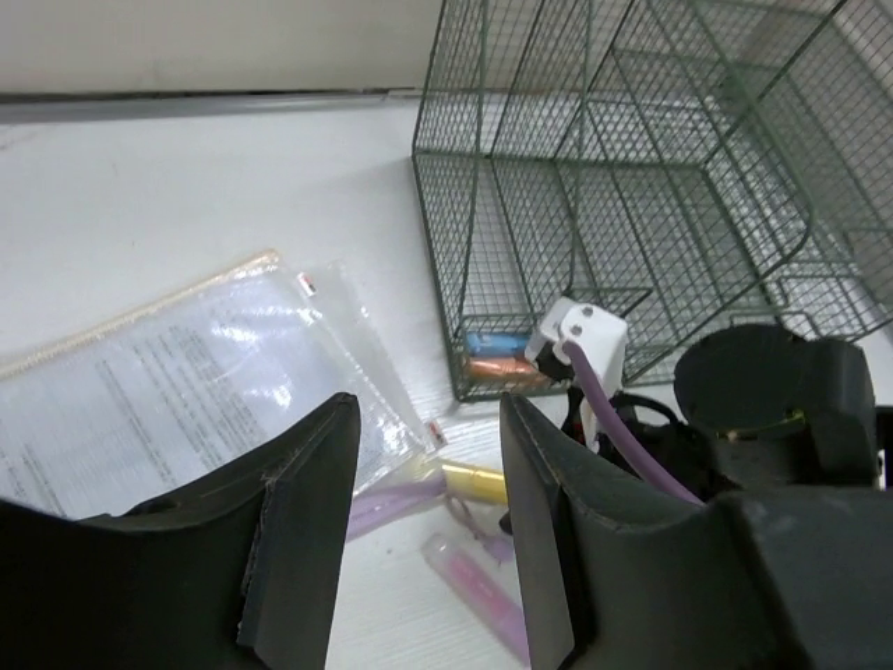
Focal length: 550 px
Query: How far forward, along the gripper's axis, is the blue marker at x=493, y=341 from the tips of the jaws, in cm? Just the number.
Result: 23.1
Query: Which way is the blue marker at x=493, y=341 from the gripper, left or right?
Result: right
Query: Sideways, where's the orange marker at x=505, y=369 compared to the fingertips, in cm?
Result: 5.6 right
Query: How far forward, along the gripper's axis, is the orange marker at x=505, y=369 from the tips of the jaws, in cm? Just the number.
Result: 21.0
